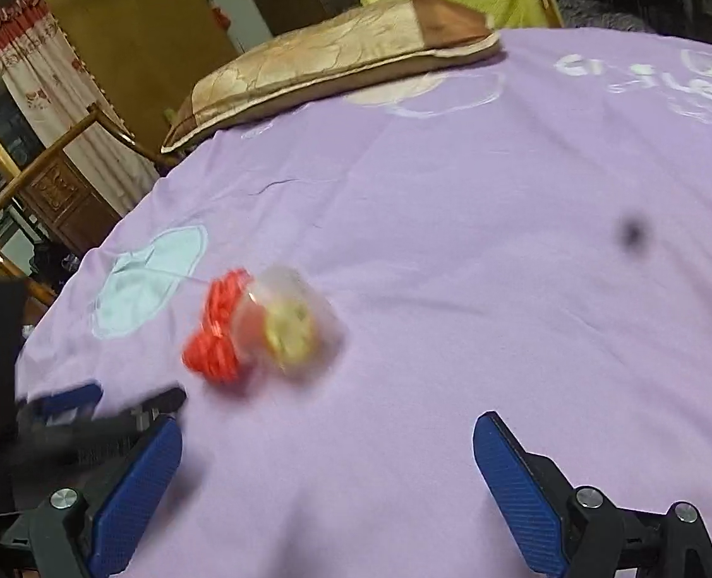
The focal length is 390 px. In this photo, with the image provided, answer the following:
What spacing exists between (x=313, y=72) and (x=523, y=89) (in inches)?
11.88

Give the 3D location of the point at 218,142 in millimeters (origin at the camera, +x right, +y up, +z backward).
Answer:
(-206, 226, -541)

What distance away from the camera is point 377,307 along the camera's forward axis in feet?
0.699

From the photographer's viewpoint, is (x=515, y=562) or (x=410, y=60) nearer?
(x=515, y=562)

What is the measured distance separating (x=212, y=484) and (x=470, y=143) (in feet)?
1.012

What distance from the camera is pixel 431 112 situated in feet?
1.221

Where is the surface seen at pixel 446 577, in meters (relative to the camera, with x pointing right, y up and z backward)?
(0.035, -0.104, -0.111)

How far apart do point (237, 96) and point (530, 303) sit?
552mm

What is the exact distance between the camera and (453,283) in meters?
0.205

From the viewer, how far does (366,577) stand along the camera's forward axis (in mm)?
120

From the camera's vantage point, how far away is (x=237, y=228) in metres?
0.336

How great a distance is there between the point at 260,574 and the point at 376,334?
0.430 feet

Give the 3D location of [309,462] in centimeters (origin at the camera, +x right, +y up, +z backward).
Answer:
(-2.1, -7.9, -16.4)

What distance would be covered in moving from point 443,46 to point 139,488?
553 millimetres

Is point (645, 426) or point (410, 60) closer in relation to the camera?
point (645, 426)

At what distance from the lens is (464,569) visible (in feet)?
0.363

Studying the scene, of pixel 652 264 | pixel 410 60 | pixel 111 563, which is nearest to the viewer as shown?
pixel 111 563

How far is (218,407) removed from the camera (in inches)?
7.98

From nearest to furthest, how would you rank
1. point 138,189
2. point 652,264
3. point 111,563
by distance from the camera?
point 111,563, point 652,264, point 138,189

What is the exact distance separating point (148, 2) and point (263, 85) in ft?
6.350

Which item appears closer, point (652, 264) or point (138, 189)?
point (652, 264)

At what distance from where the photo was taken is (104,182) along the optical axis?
1527 mm

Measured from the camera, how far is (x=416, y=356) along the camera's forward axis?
0.184m
